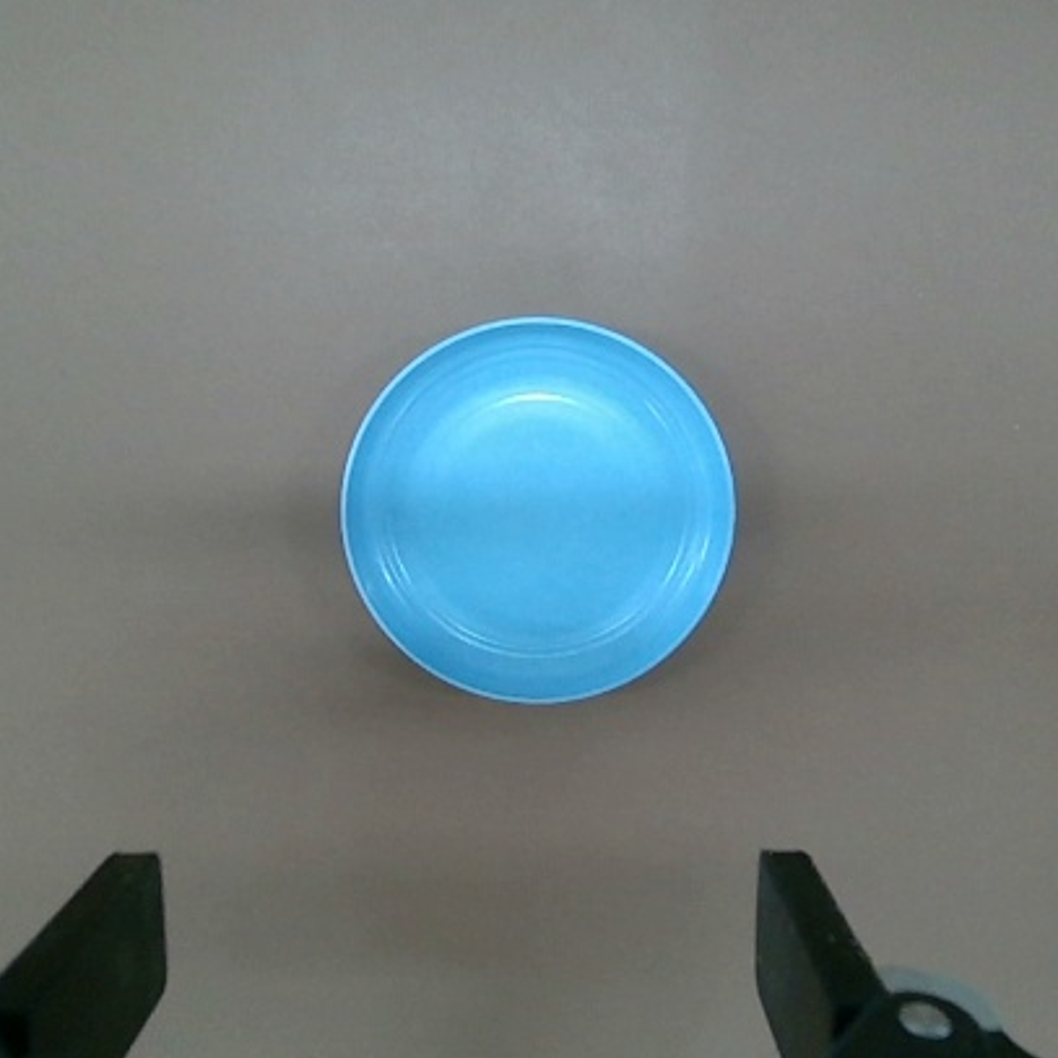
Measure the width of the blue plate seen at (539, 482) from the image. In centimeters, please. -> 19.6 centimeters.
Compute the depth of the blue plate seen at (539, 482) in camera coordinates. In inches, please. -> 20.6 inches.
